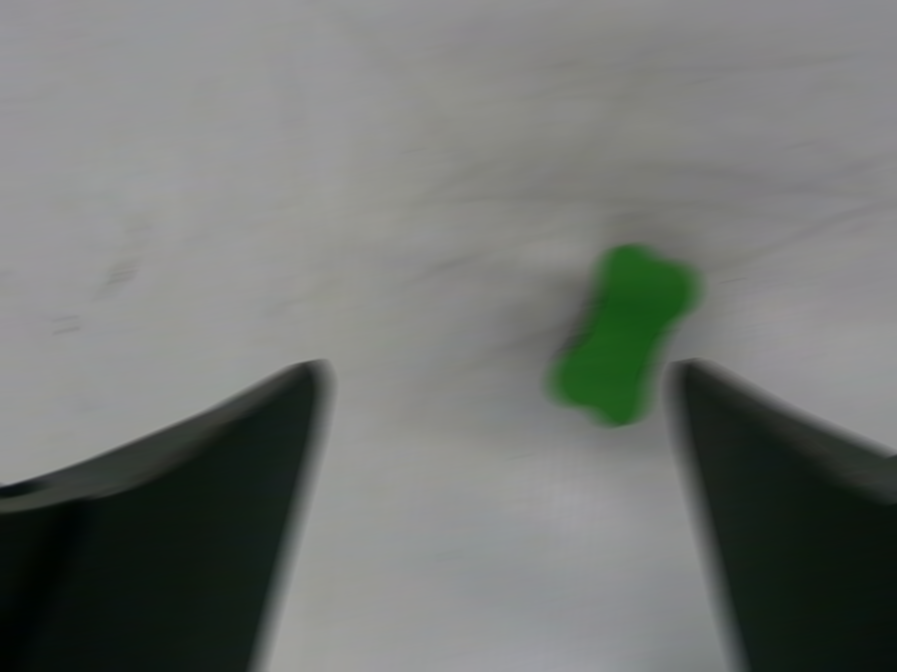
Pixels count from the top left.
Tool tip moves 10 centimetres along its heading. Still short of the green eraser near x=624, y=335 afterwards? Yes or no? No.
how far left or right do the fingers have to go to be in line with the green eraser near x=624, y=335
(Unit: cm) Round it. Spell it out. Five centimetres to the right.
